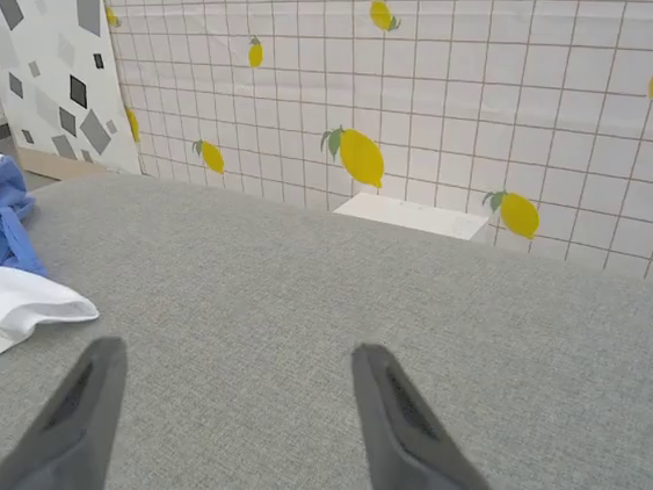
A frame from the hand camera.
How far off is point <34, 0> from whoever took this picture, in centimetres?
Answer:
124.9 centimetres
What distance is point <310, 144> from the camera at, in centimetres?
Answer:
103.9 centimetres
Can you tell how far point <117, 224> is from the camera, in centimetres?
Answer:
43.3 centimetres
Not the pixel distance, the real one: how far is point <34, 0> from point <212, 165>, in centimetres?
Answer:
58.0 centimetres
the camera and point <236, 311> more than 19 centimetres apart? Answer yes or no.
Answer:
yes
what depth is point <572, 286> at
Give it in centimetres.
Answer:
34.1 centimetres
